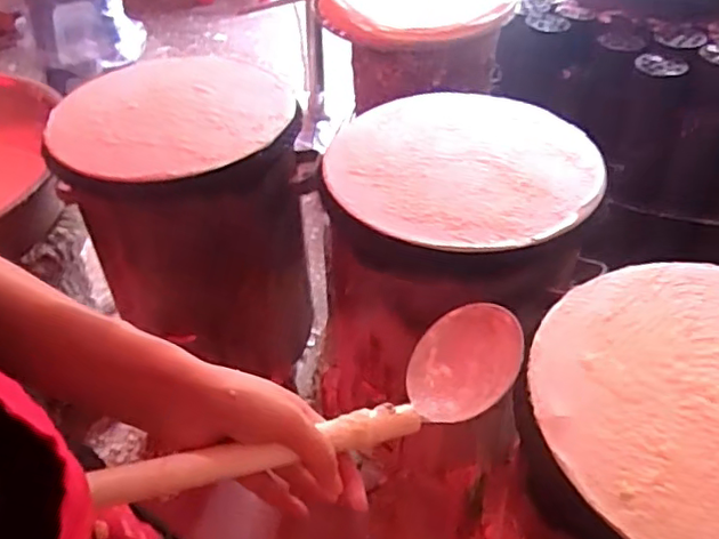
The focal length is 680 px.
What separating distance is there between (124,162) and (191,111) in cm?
15.4

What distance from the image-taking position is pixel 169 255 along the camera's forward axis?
1.078 m

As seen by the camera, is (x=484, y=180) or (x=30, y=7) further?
(x=30, y=7)

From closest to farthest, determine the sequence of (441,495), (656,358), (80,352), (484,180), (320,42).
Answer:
1. (80,352)
2. (656,358)
3. (484,180)
4. (441,495)
5. (320,42)

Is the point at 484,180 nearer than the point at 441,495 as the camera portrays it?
Yes

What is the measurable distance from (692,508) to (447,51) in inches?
35.63

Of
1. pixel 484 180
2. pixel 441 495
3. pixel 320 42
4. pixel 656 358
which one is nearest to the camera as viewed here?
pixel 656 358

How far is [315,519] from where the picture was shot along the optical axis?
151.8 centimetres

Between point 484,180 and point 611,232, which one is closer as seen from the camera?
point 484,180

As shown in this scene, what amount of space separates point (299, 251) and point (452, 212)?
46.8 cm

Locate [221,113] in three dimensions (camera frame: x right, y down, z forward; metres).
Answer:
(-0.211, -0.239, 1.039)

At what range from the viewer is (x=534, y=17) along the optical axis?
1.497 meters

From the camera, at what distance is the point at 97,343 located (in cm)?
39.0

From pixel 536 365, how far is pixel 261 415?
35.2 centimetres

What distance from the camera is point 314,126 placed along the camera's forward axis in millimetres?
2345

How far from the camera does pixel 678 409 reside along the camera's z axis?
2.011 ft

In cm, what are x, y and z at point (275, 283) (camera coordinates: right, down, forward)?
(-15.4, 2.6, 124.5)

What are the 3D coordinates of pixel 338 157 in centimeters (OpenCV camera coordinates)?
(-3.0, -16.0, 96.3)

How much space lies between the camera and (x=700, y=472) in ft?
1.867

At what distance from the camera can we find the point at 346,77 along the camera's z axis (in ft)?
7.768

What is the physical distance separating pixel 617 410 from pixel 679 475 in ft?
0.240

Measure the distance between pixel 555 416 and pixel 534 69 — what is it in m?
1.082

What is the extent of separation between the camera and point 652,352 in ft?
2.168
